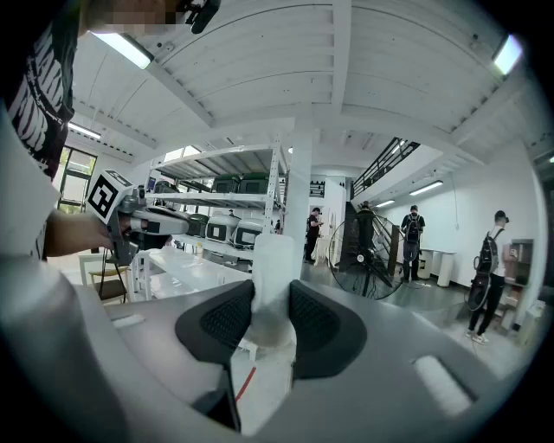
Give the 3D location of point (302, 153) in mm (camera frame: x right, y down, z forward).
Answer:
(297, -725, 1344)

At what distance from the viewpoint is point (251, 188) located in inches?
42.65

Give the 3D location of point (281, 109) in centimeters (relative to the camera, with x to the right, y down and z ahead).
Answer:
(8.3, -149.1, 147.2)

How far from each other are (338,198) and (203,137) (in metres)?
3.371

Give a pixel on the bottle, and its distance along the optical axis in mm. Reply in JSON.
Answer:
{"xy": [271, 269], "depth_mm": 93}

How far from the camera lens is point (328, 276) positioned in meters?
2.625

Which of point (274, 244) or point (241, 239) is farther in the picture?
point (241, 239)

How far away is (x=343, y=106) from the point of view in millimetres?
1262

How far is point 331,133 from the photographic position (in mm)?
5005

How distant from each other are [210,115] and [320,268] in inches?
155.93

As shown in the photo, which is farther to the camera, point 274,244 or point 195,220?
point 195,220

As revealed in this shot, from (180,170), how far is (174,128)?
1.193m

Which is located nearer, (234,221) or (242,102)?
(234,221)

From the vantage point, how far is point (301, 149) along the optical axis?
134.9 cm

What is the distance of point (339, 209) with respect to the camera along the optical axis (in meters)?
3.097

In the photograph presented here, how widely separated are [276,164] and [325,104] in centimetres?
134.2

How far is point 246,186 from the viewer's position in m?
1.097

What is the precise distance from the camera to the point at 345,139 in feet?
16.616
